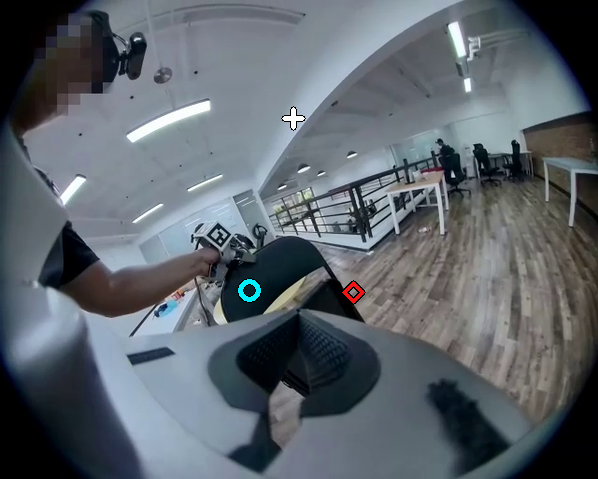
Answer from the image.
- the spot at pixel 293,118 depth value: 1931 mm
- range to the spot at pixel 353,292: 1366 mm
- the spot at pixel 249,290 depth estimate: 434 mm
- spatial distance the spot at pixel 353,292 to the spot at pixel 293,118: 2731 mm
